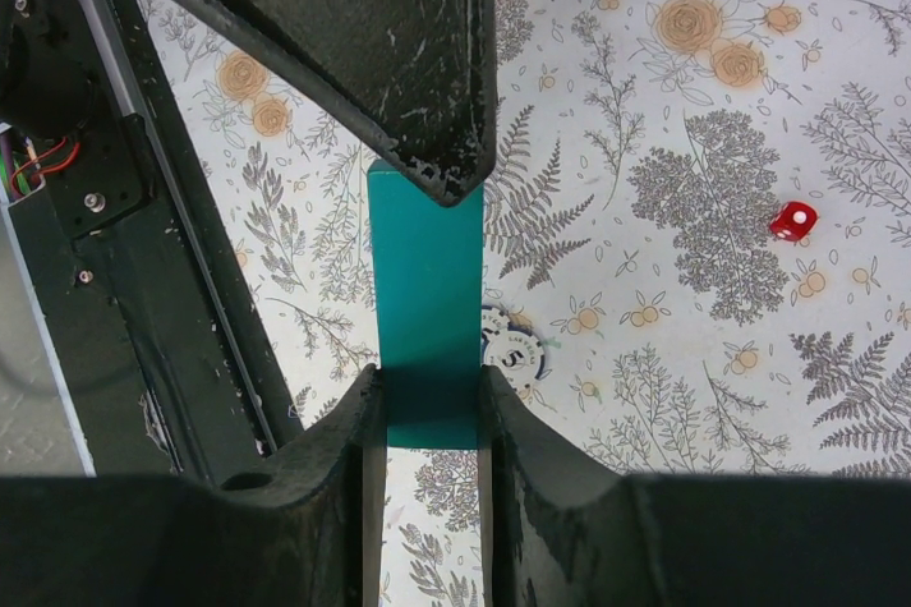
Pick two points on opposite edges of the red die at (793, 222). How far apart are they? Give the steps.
Physical size ~ 2.2 cm
Edge pixels: (781, 238), (806, 205)
Size in the image = sqrt((806 - 781)**2 + (238 - 205)**2) = 41 px
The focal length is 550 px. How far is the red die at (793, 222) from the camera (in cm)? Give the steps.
Depth = focal length * physical size / size in the image = 550 * 2.2 / 41 = 29.5 cm
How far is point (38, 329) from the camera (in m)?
0.403
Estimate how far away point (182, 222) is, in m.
0.398
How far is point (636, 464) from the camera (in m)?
0.329
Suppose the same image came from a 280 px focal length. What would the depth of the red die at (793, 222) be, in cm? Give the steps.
Depth = focal length * physical size / size in the image = 280 * 2.2 / 41 = 15.0 cm
